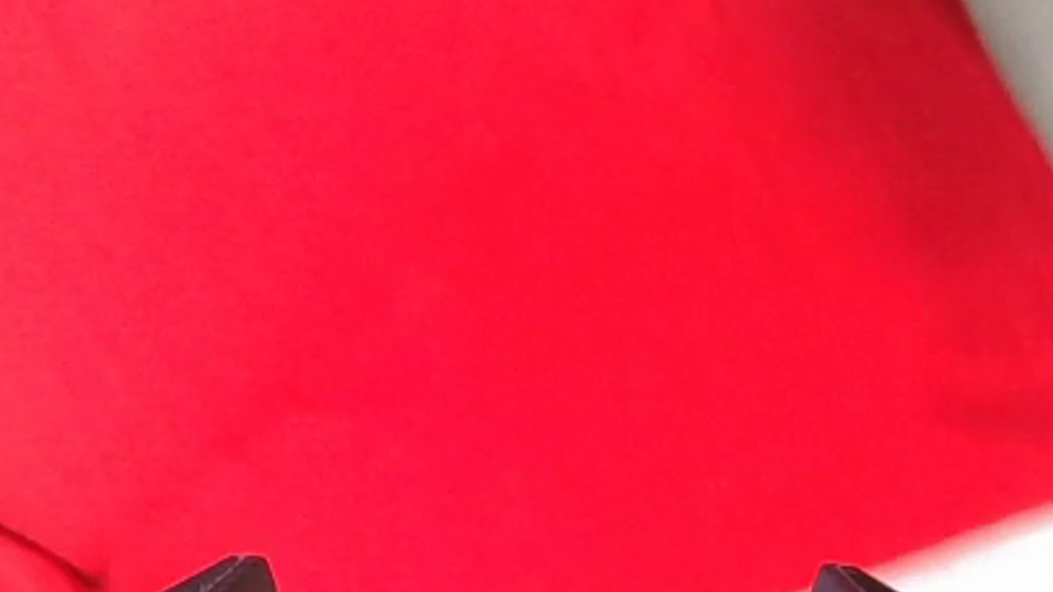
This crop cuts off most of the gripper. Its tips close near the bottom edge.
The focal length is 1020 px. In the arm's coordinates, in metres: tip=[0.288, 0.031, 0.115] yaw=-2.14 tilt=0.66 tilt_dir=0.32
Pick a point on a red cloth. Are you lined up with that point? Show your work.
Red cloth: at (545, 237)
Where the gripper would land if lowered vertically: (773, 355)
Error right in the picture ≈ -0.058 m
Error up in the picture ≈ 0.019 m
Picture right, in the arm's axes = (cos(yaw), sin(yaw)) = (cos(-2.14), sin(-2.14)) = (-0.539, -0.842)
Picture up, in the arm's axes = (-sin(yaw), cos(yaw)) = (0.842, -0.539)
Move = error right × picture right + error up × picture up = -0.058 × (-0.539, -0.842) + 0.019 × (0.842, -0.539) = (0.047, 0.039) m
Target = tip + move = (0.288, 0.031) + (0.047, 0.039) = (0.335, 0.070) m
Distance to move = √(0.047² + 0.039²) = 0.061 m
Lined up (within 0.02 m)? 0.061 ≥ 0.02, so no
